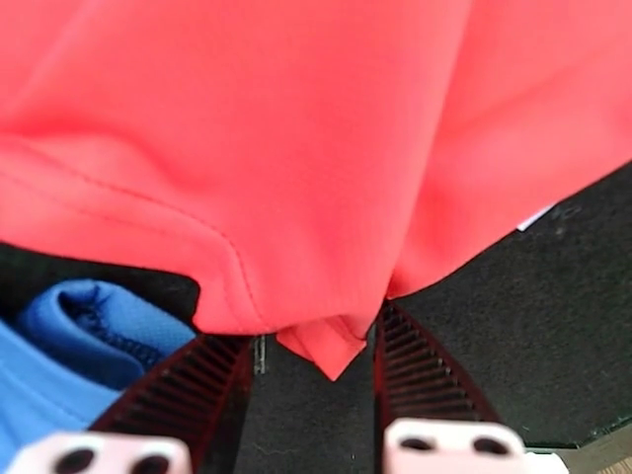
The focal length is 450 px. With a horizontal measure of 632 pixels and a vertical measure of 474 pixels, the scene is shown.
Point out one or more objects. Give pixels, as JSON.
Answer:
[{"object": "darker blue garment", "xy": [88, 327]}]

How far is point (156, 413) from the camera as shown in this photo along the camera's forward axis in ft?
0.263

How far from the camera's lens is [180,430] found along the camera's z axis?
0.258ft

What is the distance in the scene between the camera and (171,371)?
91mm

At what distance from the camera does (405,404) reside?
83 mm

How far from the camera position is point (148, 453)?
0.069 m

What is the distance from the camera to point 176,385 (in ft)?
0.290

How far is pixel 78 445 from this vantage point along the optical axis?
69mm
